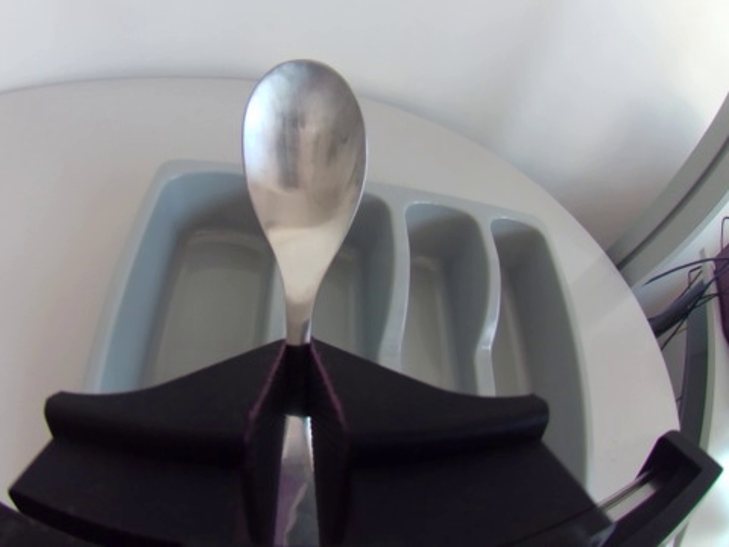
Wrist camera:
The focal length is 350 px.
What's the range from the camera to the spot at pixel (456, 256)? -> 0.237 meters.
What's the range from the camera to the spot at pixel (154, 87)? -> 0.318 meters.
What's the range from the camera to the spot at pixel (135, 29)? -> 0.279 meters.
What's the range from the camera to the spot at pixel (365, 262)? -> 0.222 meters.
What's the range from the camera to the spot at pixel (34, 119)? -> 0.246 meters.
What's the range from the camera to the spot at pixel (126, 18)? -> 0.262 meters.
